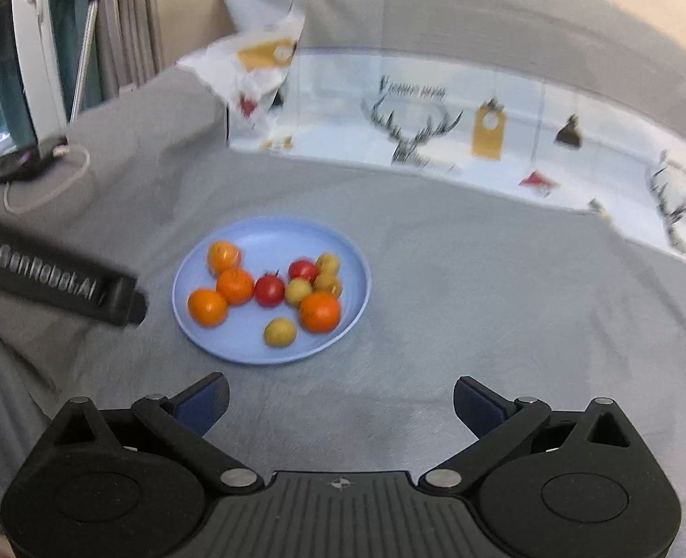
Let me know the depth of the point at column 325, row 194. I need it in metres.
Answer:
I'd estimate 0.483 metres.
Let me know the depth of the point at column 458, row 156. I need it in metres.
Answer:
I'd estimate 0.598 metres.
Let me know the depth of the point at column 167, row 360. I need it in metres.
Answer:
I'd estimate 0.281 metres.
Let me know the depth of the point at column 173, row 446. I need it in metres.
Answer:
I'd estimate 0.063 metres.
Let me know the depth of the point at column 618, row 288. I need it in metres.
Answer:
I'd estimate 0.373 metres.
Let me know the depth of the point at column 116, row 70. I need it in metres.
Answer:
I'd estimate 0.636 metres.
